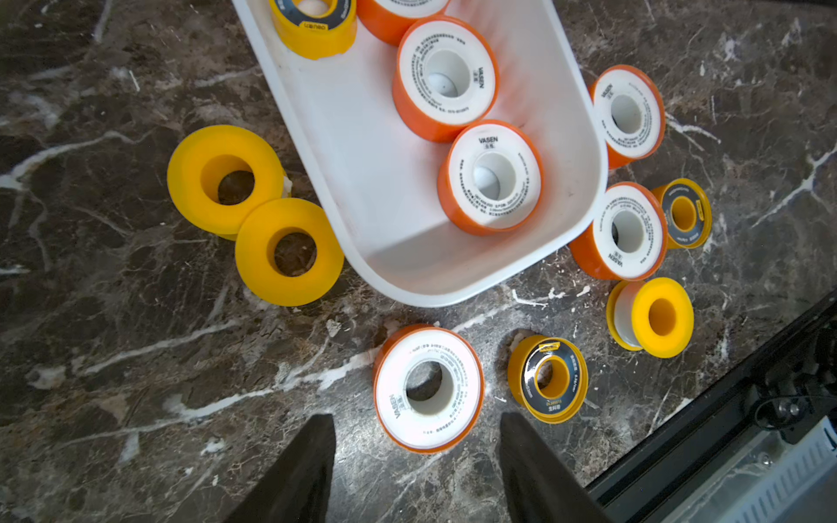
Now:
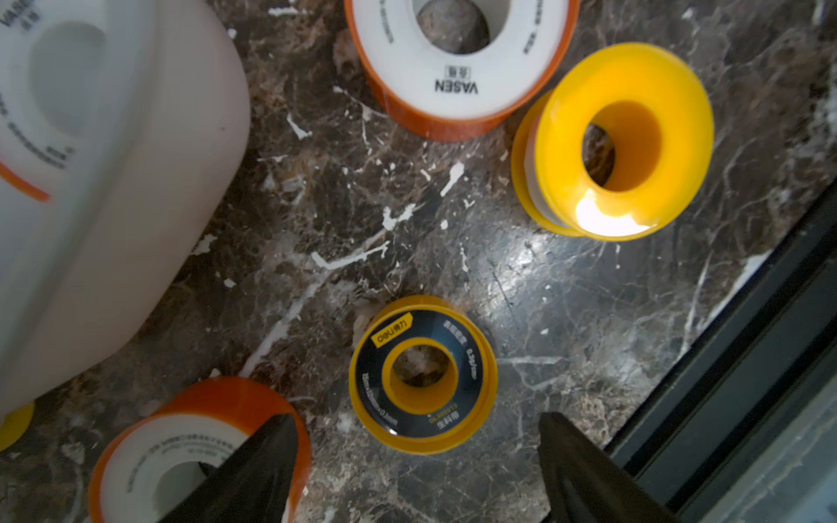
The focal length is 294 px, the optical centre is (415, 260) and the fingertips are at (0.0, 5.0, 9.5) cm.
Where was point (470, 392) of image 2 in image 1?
[568, 398]
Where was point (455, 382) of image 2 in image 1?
[565, 388]
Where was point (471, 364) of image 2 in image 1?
[574, 383]
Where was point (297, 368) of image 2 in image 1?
[478, 344]
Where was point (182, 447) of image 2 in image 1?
[439, 353]
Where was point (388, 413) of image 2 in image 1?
[530, 389]
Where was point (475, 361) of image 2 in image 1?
[576, 382]
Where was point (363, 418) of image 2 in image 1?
[515, 386]
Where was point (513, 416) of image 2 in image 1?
[567, 430]
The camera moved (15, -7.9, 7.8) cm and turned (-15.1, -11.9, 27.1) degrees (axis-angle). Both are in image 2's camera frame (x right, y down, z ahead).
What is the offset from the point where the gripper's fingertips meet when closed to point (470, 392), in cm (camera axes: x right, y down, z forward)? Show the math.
Match in image 1: (568, 398)
Lens distortion: small
With the camera's turn undone = (568, 398) rotated by (15.1, 11.9, -27.1) degrees = (678, 223)
Shift in x = 678 - 470 = 208 px
Pixels from centre = 678 - 415 = 263 px
Depth = (focal length · move right - pixels from centre · move ahead) / shift = (294 · 15 - 263 · 7.8) / 208 = (4410 - 2051.4) / 208 = 2358.6 / 208 = 11.3 cm
Right of the camera ≈ 2.1 cm
Down from the camera ≈ 4.7 cm
From the fingertips = (right, down, depth) - fingertips = (2.1, 4.7, 11.3) - (0.0, 5.0, 9.5) = (2.1, -0.3, 1.8) cm
Between the fingers? no
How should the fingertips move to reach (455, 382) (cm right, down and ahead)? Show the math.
Match in image 1: (565, 388)
Lens distortion: small
With the camera's turn undone = (565, 388) rotated by (15.1, 11.9, -27.1) degrees = (671, 215)
Shift in x = 671 - 455 = 216 px
Pixels from centre = 671 - 415 = 256 px
Depth = (focal length · move right - pixels from centre · move ahead) / shift = (294 · 15 - 256 · 7.8) / 216 = (4410 - 1996.8) / 216 = 2413.2 / 216 = 11.2 cm
Right of the camera ≈ 1.5 cm
Down from the camera ≈ 4.3 cm
From the fingertips = (right, down, depth) - fingertips = (1.5, 4.3, 11.2) - (0.0, 5.0, 9.5) = (1.5, -0.7, 1.7) cm
Between the fingers? no
